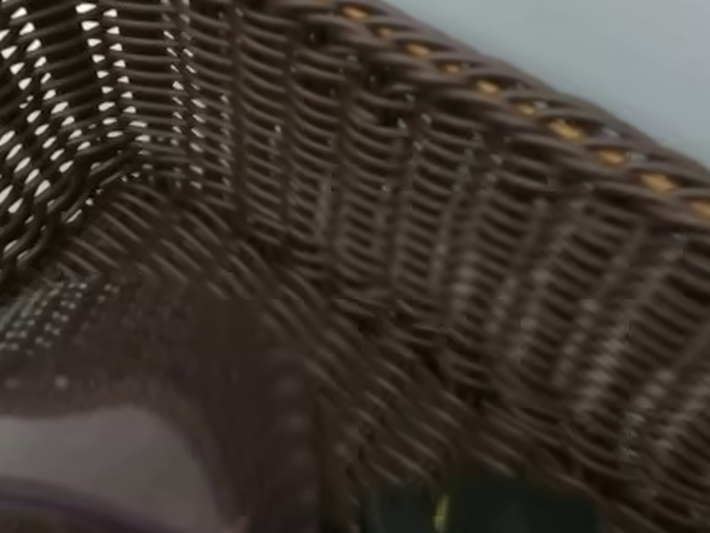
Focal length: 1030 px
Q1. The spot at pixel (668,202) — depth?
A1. Depth: 0.228 meters.

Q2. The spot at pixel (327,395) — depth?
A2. Depth: 0.317 meters.

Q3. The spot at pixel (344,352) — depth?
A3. Depth: 0.323 meters.

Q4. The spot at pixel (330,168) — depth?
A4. Depth: 0.298 meters.

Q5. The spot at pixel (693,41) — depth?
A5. Depth: 0.288 meters.

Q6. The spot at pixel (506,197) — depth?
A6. Depth: 0.261 meters.

